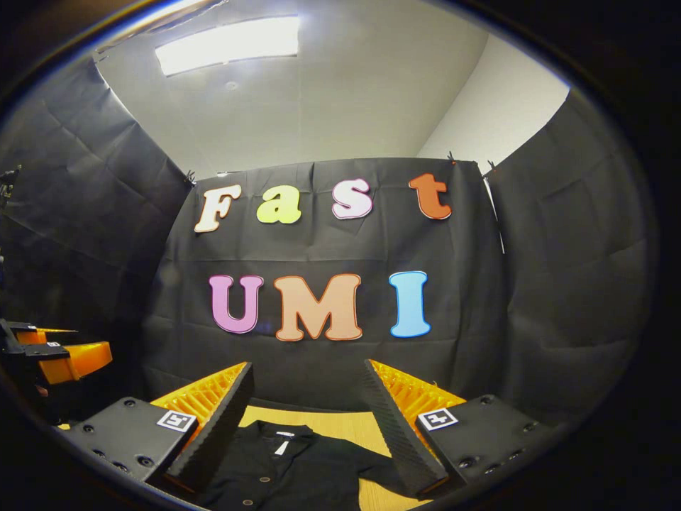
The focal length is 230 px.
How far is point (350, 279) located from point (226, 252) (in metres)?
0.630

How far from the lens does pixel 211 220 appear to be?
115.2 centimetres

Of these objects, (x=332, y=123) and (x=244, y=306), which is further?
(x=332, y=123)

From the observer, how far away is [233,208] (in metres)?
1.167

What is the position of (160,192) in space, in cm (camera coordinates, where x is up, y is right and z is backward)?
(43.5, -96.7, -97.2)

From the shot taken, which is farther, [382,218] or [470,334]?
[382,218]

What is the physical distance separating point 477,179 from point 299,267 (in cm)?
112.8

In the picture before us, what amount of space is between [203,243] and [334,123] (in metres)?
1.700

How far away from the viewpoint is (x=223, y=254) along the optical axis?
3.492 feet

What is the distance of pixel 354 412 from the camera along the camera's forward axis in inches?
29.47

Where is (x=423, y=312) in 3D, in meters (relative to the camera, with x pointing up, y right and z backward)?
(-0.250, 0.342, -0.882)

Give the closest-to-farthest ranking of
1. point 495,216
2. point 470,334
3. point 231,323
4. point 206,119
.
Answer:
point 470,334, point 231,323, point 495,216, point 206,119

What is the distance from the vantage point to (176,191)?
113.5cm

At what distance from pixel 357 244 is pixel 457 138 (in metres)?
1.614

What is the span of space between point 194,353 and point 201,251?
608 millimetres

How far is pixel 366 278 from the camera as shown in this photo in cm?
96.1

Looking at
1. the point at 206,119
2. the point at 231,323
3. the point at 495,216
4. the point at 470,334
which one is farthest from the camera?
the point at 206,119

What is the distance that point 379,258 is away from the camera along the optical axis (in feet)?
3.235

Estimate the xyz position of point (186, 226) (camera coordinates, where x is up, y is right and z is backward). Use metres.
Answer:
(0.224, -0.898, -1.160)

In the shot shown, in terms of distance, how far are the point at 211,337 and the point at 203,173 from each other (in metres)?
2.415

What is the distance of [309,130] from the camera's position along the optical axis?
195.3 cm

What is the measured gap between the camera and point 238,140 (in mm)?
1960

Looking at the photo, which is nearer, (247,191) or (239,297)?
(239,297)
